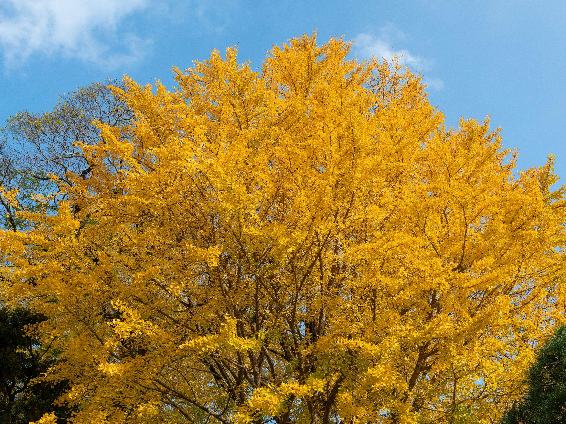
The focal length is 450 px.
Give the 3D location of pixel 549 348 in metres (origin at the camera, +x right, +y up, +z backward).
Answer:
(2.32, -1.19, -3.77)

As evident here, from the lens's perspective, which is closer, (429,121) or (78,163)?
(429,121)

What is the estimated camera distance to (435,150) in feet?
17.1

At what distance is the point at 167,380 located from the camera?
6.11 m

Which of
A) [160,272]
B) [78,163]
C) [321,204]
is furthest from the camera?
[78,163]

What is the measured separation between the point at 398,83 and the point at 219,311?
19.9 ft

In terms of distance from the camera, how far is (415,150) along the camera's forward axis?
6082 mm

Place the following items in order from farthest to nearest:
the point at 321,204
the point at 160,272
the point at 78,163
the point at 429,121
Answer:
the point at 78,163, the point at 429,121, the point at 160,272, the point at 321,204

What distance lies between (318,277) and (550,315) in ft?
10.0

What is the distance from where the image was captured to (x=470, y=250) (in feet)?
15.1

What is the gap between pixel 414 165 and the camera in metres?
6.25

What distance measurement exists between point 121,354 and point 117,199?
91.3 inches

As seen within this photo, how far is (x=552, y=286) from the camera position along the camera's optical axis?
5158 millimetres

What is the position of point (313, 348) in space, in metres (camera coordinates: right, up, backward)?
(0.33, -1.48, -4.91)

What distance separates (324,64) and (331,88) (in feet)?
5.55

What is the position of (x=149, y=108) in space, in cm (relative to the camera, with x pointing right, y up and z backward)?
(-160, 126, -565)

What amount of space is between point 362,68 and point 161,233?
5635 millimetres

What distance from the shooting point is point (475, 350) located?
4.31 meters

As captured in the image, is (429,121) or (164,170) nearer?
(164,170)

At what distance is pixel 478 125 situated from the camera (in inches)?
226

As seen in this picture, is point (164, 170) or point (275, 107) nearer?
point (164, 170)

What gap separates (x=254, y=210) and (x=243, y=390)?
107 inches

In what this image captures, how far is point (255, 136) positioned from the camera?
5.21m
